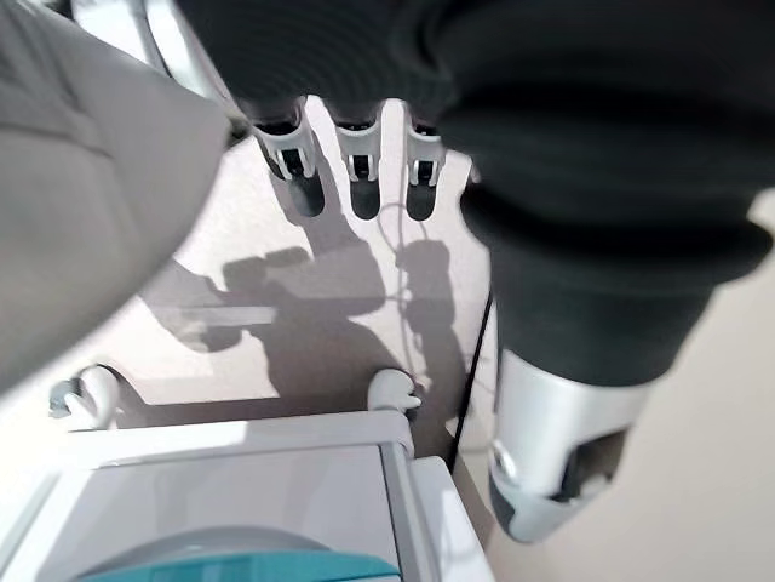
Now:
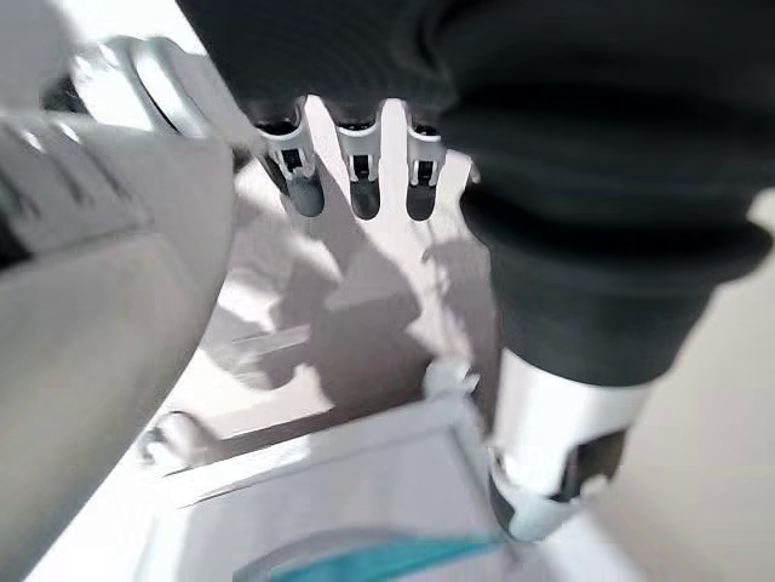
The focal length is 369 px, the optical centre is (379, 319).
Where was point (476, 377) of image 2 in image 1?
[419, 395]
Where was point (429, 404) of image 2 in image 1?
[368, 414]
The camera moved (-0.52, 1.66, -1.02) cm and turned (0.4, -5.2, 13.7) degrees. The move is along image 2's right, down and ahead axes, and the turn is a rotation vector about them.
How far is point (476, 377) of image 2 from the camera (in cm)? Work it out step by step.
Match in image 1: (419, 395)
Lens distortion: small
Without the rotation = (419, 395) rotated by (-0.4, 5.2, -13.7) degrees = (471, 383)
Shift in y = 383 - 377 = 6 px, too small to triangulate
Depth by eye ≈ 76.9 cm
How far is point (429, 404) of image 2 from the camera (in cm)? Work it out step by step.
Match in image 1: (368, 414)
Lens distortion: small
Without the rotation = (368, 414) rotated by (-0.4, 5.2, -13.7) degrees = (425, 413)
Shift in y = 413 - 404 = 9 px, too small to triangulate
Depth by eye ≈ 68.6 cm
